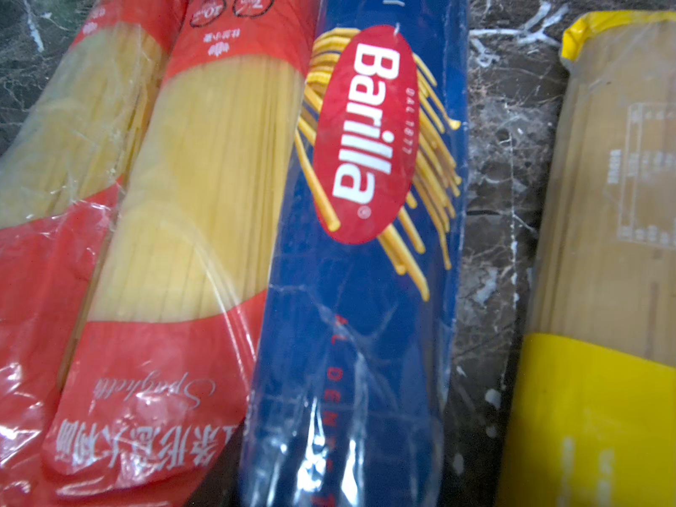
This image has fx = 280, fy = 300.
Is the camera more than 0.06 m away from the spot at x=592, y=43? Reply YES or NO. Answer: YES
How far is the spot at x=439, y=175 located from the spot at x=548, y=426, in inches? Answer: 3.0 in
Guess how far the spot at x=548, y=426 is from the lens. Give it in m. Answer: 0.084 m
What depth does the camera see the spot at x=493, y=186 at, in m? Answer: 0.133 m
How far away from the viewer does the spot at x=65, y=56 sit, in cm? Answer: 15.1 cm
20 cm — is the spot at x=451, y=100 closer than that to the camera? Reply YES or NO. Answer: YES
